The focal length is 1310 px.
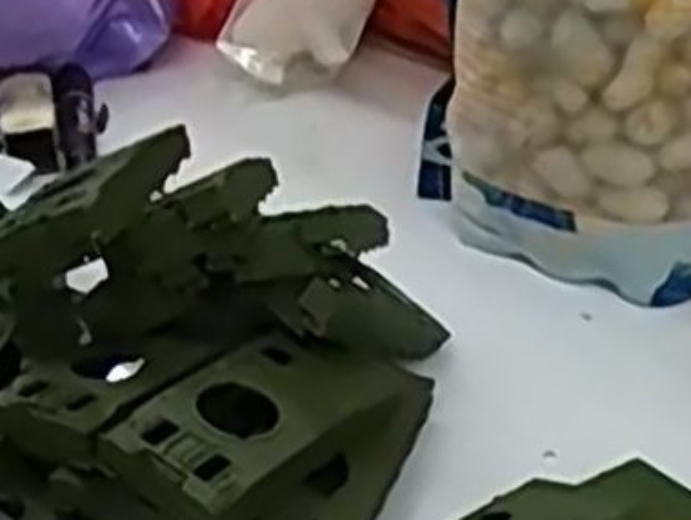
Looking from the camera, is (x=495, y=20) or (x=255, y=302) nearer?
(x=255, y=302)

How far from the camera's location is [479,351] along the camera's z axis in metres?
0.52

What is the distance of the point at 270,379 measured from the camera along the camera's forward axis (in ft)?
1.38

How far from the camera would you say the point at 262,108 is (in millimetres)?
693

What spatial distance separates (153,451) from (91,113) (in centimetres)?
32.0

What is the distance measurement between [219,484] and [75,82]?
36.5 centimetres

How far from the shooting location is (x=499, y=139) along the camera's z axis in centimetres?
54.1

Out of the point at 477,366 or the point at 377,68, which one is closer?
the point at 477,366

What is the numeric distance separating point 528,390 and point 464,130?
0.395 feet

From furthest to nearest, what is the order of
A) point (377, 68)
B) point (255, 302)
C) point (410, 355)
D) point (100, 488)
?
point (377, 68)
point (410, 355)
point (255, 302)
point (100, 488)

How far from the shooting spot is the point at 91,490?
1.323 feet

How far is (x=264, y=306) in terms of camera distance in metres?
0.45

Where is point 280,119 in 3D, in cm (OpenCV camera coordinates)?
(-3.4, -7.2, 68.5)

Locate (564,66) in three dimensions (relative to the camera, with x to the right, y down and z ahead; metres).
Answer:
(0.080, -0.071, 0.517)

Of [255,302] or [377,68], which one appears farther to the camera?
[377,68]

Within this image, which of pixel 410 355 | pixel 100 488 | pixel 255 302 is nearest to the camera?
pixel 100 488

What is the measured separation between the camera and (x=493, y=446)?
0.47 m

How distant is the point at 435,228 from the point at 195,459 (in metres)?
0.24

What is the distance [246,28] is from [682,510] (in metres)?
0.38

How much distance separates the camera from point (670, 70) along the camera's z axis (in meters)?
0.50

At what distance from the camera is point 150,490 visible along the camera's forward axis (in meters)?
0.38

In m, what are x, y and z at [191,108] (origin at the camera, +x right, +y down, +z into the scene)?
(-0.081, -0.079, 0.695)

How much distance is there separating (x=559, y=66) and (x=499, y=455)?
0.15m
